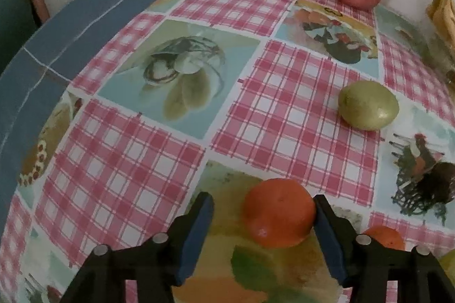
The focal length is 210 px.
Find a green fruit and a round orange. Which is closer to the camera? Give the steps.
Green fruit: pixel (368, 106), depth ≈ 13.4 cm
Round orange: pixel (277, 208), depth ≈ 10.0 cm
Depths: 10.0 < 13.4
Answer: round orange
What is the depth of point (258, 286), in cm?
10.7
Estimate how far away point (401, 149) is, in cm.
16.0
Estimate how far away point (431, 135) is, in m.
0.170
